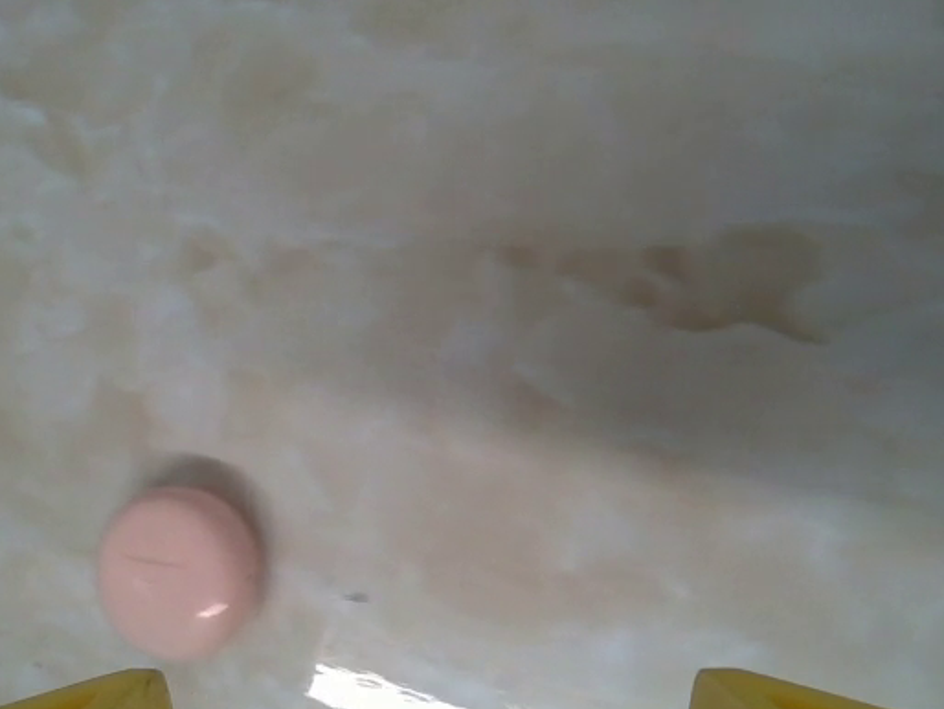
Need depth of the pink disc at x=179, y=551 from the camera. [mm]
about 195 mm
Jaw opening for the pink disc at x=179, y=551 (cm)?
about 4.6 cm
